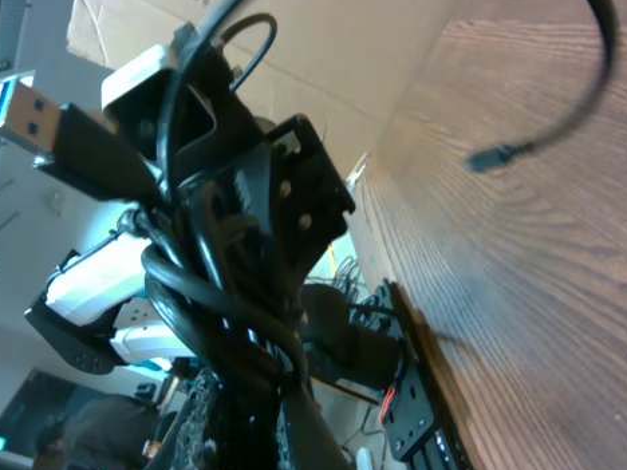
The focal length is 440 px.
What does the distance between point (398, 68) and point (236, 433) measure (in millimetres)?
927

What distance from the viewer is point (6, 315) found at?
146.46 inches

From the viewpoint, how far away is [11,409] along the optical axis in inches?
141.61

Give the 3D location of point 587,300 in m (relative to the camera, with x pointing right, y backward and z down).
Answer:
(0.205, -0.351, 0.049)

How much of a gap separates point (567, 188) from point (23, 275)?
4.270 meters

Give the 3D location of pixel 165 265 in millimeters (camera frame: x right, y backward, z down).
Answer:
(-33, -94, 7)

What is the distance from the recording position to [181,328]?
0.090m

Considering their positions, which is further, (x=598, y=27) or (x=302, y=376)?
(x=598, y=27)

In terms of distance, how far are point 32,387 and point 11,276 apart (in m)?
1.060

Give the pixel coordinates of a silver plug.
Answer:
(30, 115)

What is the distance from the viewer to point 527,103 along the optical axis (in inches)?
20.53

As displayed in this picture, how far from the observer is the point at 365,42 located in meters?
0.874

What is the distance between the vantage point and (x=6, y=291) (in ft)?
11.944

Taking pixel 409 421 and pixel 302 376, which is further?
pixel 409 421

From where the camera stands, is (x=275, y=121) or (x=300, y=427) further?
(x=275, y=121)

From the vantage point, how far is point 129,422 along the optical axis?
89.60 inches

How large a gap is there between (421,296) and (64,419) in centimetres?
251.1

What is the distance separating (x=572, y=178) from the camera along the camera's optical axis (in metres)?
0.413
